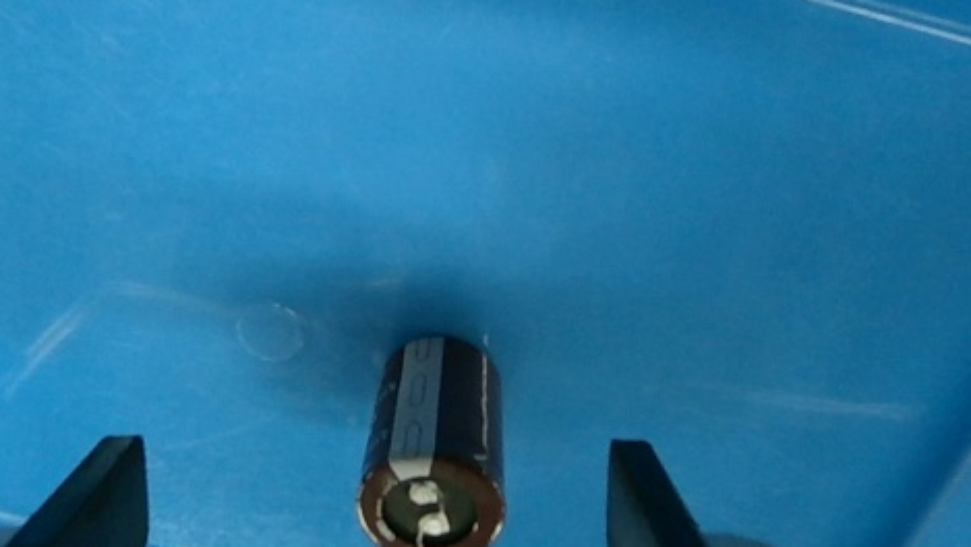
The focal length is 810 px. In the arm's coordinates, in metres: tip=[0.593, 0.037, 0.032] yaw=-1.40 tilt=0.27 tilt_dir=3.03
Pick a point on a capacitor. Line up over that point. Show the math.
Capacitor: at (431, 506)
Where the gripper would land: (376, 486)
Error right in the picture ≈ 0.012 m
Error up in the picture ≈ 0.000 m
Picture right, in the arm's axes = (cos(yaw), sin(yaw)) = (cos(-1.40), sin(-1.40)) = (0.170, -0.985)
Picture up, in the arm's axes = (-sin(yaw), cos(yaw)) = (0.985, 0.170)
Move = error right × picture right + error up × picture up = 0.012 × (0.170, -0.985) + 0.000 × (0.985, 0.170) = (0.002, -0.012) m
Goal = tip + move = (0.593, 0.037) + (0.002, -0.012) = (0.595, 0.025) m
Distance to move = √(0.002² + (-0.012)²) = 0.012 m
Already lined up (within 0.02 m)? 0.012 < 0.02, so yes
